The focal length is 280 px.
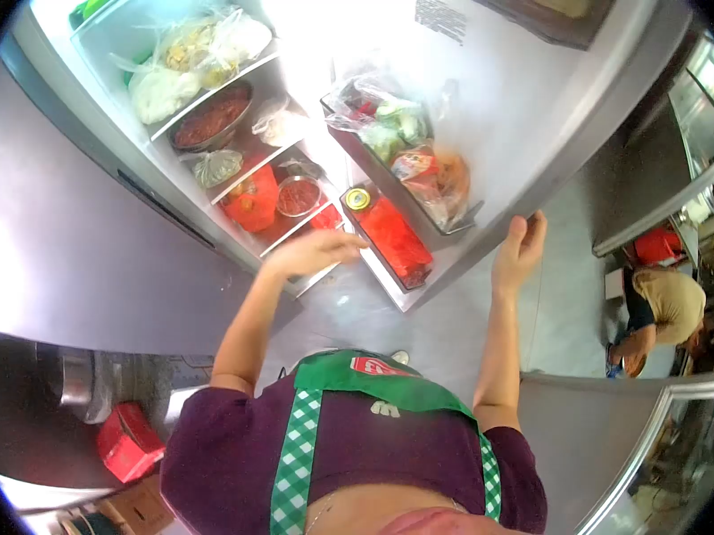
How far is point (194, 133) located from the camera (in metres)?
0.595

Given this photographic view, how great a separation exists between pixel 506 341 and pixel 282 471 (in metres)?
0.334

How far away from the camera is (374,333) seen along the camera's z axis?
4.543ft

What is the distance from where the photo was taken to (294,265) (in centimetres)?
37.0

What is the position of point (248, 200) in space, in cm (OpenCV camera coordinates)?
(-33.6, -20.8, 78.3)

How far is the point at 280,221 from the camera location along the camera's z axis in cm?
92.9

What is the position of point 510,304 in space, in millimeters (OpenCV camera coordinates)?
(212, 52, 336)

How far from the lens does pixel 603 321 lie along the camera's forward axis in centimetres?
139.4

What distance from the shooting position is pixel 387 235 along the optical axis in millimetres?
731

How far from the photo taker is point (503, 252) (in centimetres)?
30.4

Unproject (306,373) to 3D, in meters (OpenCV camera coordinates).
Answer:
(-0.055, 0.117, 0.285)

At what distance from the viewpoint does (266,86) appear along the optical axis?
661mm

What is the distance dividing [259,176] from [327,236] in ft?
1.877

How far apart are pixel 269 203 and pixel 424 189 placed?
0.618m

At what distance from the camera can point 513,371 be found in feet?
1.155
